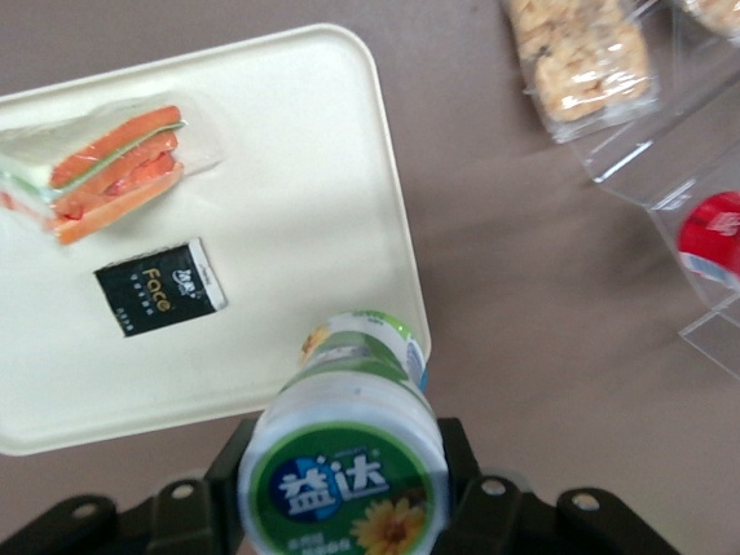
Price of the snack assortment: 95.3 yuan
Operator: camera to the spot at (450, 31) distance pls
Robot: 32.7 cm or so.
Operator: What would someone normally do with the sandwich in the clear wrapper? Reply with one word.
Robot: Eat
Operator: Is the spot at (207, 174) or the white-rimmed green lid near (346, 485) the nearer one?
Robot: It's the white-rimmed green lid near (346, 485).
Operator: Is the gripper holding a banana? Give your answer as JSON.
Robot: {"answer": "no"}
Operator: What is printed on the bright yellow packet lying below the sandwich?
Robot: The packet is black; it says "Face".
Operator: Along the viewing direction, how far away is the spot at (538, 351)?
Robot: About 40.2 cm from the camera.
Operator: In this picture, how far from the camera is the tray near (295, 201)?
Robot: 36.4 cm from the camera.
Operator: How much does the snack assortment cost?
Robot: The snack assortment costs 95.3 yuan.
